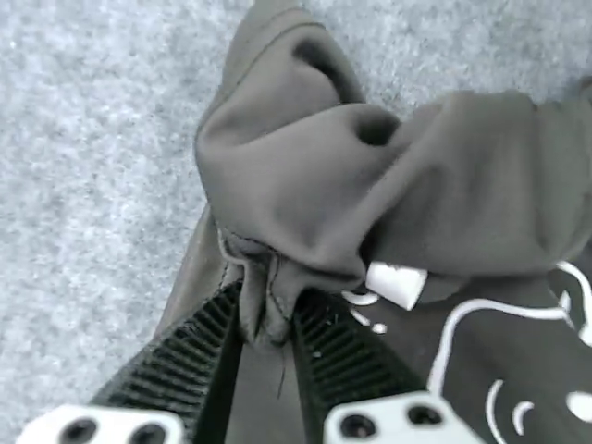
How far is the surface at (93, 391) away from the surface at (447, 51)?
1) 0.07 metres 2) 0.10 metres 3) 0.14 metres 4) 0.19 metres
3) 0.14 metres
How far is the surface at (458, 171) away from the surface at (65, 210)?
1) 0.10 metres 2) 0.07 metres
1) 0.10 metres
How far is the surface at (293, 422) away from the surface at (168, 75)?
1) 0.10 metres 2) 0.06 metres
1) 0.10 metres
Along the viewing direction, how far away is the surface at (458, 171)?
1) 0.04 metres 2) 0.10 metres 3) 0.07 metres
2) 0.10 metres
